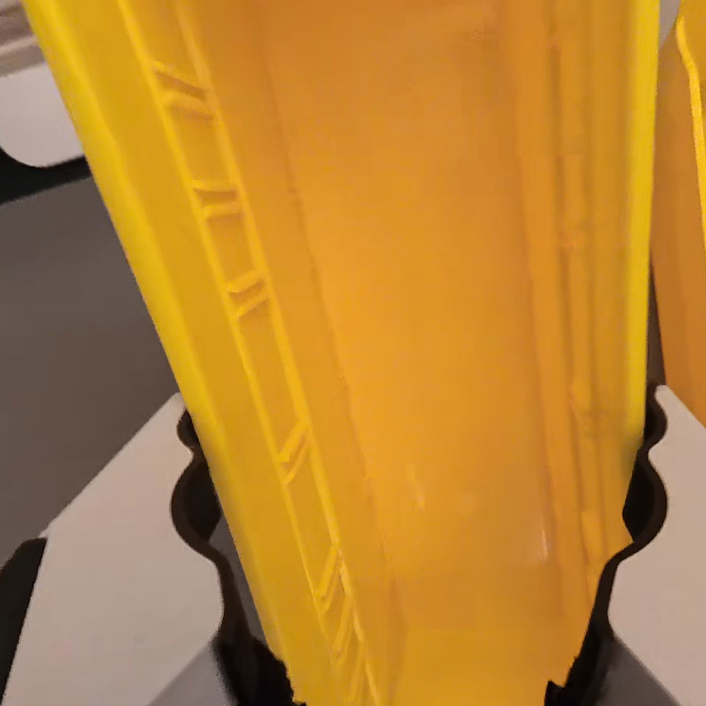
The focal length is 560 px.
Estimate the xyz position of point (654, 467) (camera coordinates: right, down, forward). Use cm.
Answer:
(5.4, 2.0, 9.0)

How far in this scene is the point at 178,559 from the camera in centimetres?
8.2

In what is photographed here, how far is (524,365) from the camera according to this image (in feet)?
0.70

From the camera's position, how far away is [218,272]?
148 mm

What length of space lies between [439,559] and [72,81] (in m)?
0.21

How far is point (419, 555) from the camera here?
24.3 centimetres

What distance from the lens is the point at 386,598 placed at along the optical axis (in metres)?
0.23

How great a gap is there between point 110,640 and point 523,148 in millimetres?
178

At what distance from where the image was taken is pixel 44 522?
1.429 ft

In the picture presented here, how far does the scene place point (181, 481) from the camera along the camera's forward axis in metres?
0.10

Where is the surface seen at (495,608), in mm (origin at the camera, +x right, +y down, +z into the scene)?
(66, 118, 236)

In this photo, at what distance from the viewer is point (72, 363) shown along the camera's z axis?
42.4 cm

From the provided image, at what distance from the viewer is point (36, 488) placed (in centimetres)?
43.5

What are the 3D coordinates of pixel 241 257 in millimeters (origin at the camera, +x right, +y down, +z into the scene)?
(-28, -24, 160)
